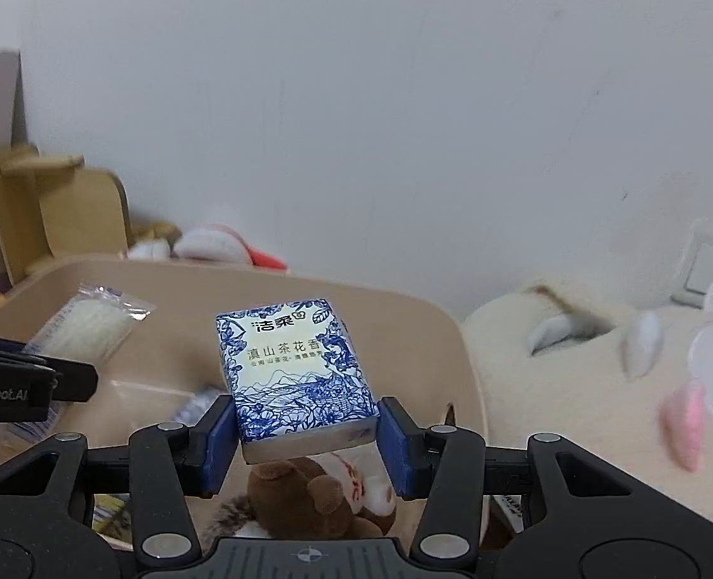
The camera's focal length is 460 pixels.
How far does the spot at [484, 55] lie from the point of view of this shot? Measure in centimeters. Close to 36.4 cm.
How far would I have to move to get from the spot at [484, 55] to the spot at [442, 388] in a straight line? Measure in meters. approx 0.278 m
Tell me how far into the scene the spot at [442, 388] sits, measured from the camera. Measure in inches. Close to 11.5 in.
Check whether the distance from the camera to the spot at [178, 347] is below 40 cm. yes
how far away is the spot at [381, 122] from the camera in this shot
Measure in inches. The camera is 16.2 in from the spot at [381, 122].
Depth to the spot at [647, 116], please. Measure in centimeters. Roughly 35.0 cm from the viewpoint.
